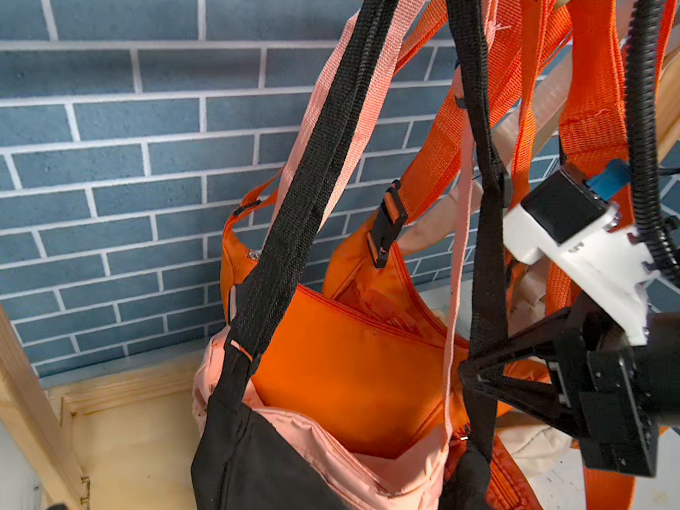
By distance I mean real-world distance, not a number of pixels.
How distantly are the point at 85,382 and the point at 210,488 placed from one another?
26.2 cm

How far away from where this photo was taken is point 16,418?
0.239 m

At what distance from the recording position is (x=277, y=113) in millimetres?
444

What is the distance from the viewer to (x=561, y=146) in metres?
0.329

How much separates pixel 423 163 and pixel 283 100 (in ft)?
0.584

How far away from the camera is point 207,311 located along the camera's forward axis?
22.71 inches

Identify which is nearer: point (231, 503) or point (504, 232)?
point (504, 232)

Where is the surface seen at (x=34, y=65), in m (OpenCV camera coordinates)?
(-0.260, -0.152, 0.302)

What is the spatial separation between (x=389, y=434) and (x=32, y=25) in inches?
18.37

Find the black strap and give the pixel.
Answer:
(484, 224)

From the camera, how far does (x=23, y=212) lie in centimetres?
35.8

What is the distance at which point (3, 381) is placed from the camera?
0.220 m

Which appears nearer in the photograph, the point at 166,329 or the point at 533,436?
the point at 533,436

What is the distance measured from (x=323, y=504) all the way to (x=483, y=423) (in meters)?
0.126

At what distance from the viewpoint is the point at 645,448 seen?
0.204m

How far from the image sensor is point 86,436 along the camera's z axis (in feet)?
1.342

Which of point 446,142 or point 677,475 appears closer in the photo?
point 446,142

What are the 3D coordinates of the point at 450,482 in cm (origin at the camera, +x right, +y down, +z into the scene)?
(9.4, 19.0, 35.9)
